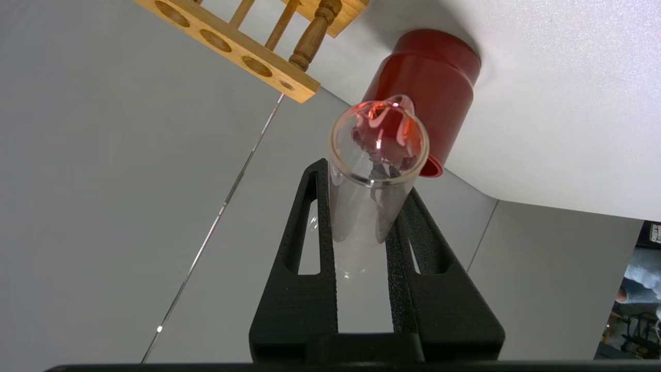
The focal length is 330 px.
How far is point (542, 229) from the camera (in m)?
0.650
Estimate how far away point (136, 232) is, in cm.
40.1
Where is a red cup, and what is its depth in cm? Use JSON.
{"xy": [427, 71], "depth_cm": 24.0}
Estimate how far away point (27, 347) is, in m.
0.386
